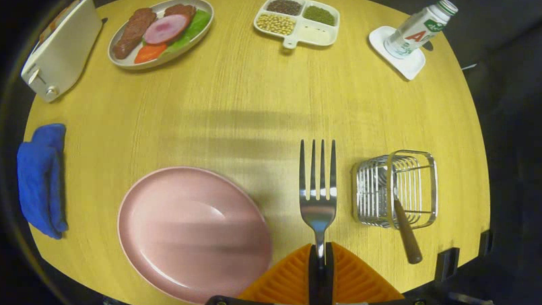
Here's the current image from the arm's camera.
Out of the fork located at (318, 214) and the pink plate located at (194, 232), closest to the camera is the fork.
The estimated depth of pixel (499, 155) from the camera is 0.47 m.
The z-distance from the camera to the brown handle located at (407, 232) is 0.17 m.
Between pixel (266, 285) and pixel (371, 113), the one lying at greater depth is pixel (371, 113).
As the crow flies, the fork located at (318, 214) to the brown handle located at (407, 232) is 0.12 m.
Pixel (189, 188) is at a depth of 0.26 m.
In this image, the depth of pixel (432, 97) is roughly 0.38 m.
